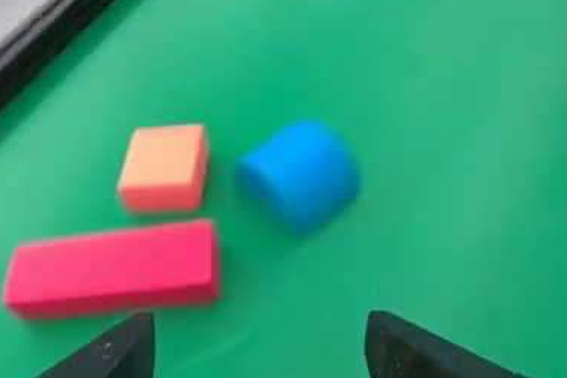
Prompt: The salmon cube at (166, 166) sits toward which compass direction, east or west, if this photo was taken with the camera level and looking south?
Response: east

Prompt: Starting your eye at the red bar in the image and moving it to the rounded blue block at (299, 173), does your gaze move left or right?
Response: right

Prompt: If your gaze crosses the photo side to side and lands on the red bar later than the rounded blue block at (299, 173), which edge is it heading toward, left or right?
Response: left

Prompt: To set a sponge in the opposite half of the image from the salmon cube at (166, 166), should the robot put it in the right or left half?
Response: right

